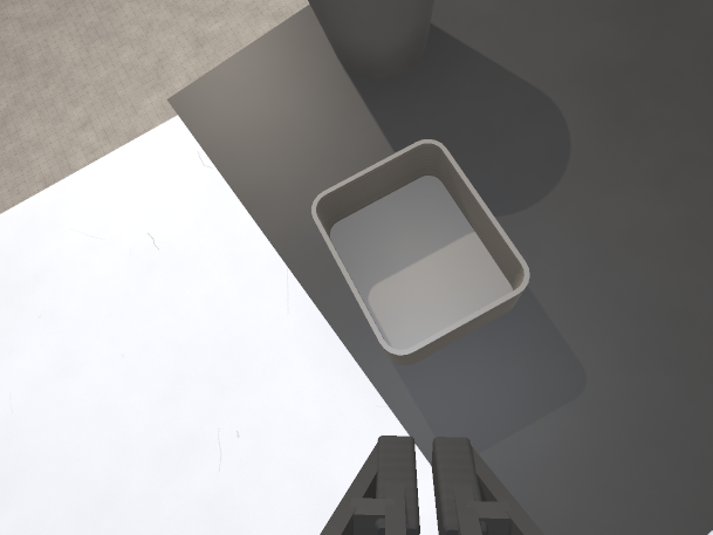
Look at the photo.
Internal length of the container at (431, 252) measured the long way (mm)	86 mm
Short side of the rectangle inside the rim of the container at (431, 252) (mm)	69 mm
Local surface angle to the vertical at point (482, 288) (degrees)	90 degrees
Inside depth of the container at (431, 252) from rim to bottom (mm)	32 mm
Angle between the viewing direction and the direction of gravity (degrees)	21 degrees
